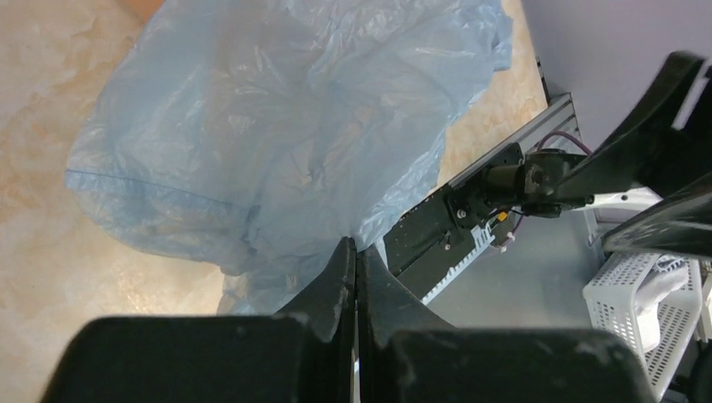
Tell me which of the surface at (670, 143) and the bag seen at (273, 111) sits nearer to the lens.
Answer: The bag seen at (273, 111)
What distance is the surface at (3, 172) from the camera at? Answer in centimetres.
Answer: 29.6 cm
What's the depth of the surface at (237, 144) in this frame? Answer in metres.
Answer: 0.167 m
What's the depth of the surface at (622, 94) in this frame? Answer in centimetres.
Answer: 69.6 cm
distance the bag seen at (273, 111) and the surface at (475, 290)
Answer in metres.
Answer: 0.527 m
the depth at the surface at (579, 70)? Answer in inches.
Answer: 28.6 in
